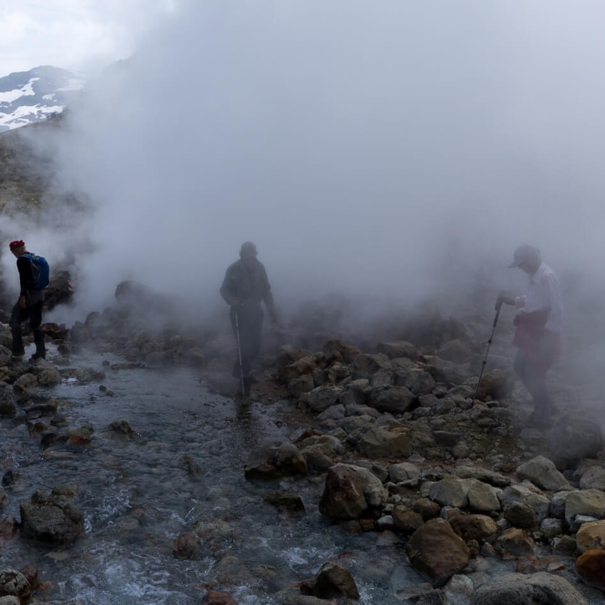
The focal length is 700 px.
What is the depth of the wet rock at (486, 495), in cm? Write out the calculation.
Endpoints: (467, 497), (498, 497)
True span ≈ 20.2 cm
Span in pixels = 498 - 467 = 31 px
Depth = focal length · true span / span in pixels = 700 · 20.2 / 31 = 456.1 cm
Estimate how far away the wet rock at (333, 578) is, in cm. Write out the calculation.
Endpoints: (312, 586), (357, 586)
True span ≈ 24.8 cm
Span in pixels = 357 - 312 = 45 px
Depth = focal length · true span / span in pixels = 700 · 24.8 / 45 = 385.8 cm
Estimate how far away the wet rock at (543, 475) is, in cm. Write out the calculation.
Endpoints: (521, 463), (572, 488)
True span ≈ 39.5 cm
Span in pixels = √((572 - 521)² + (488 - 463)²) = 57 px
Depth = focal length · true span / span in pixels = 700 · 39.5 / 57 = 485.1 cm
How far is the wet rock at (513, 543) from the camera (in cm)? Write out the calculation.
Endpoints: (496, 542), (534, 542)
True span ≈ 22.5 cm
Span in pixels = 534 - 496 = 38 px
Depth = focal length · true span / span in pixels = 700 · 22.5 / 38 = 414.5 cm
